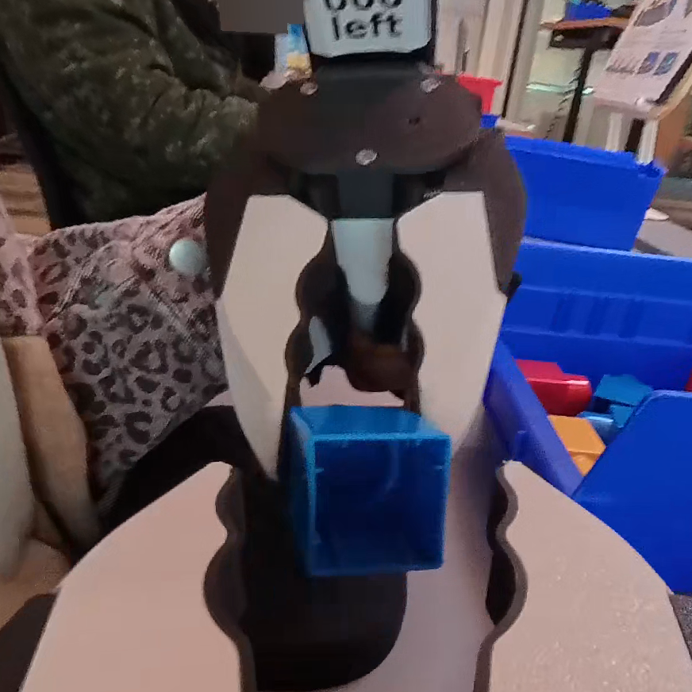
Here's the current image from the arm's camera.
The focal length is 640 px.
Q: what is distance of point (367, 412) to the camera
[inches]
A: 6.3
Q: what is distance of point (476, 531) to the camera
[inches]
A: 11.9
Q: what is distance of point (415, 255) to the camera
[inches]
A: 7.7
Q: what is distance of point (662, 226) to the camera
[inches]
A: 44.6
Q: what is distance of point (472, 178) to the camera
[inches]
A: 8.5
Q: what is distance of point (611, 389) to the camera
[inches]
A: 15.6
